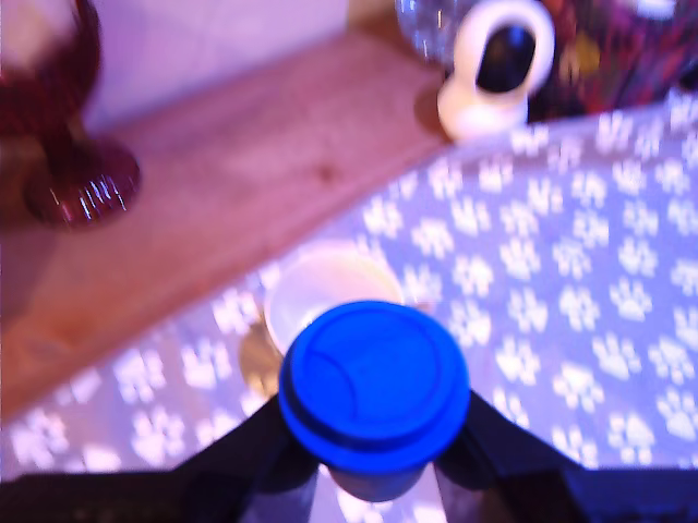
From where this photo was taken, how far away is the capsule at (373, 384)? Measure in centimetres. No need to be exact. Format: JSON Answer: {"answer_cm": 9}
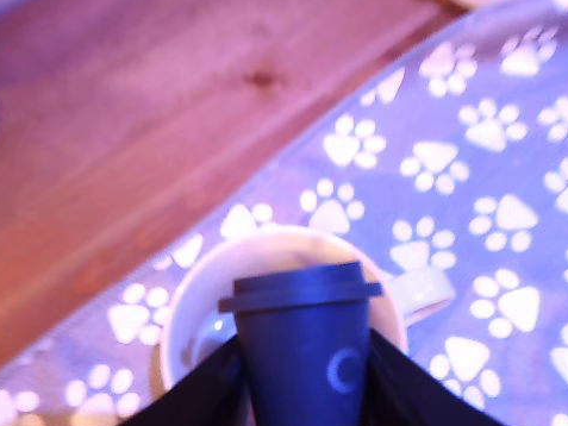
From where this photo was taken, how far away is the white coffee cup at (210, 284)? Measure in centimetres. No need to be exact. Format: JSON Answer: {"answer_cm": 18}
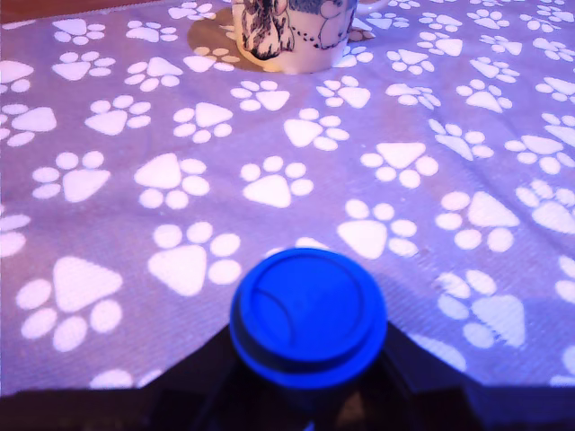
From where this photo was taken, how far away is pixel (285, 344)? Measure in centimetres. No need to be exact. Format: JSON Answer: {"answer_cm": 8}
